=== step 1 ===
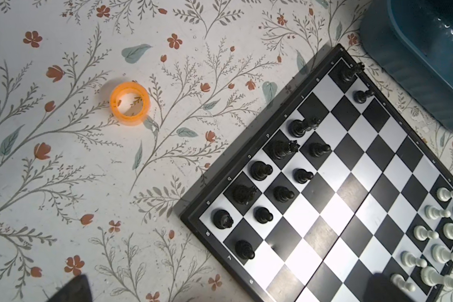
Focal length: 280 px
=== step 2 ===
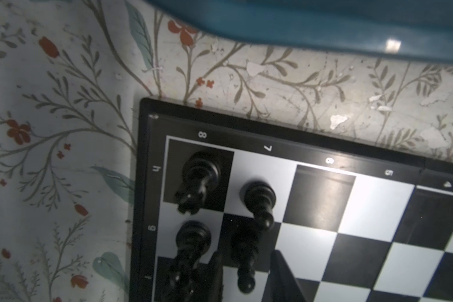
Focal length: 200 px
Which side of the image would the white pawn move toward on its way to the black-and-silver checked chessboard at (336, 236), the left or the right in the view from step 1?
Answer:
left
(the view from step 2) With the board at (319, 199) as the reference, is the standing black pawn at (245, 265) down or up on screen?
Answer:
down
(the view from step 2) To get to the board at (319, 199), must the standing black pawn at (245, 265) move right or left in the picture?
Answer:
right
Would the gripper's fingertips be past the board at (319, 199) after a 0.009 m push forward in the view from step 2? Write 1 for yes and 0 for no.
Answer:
0
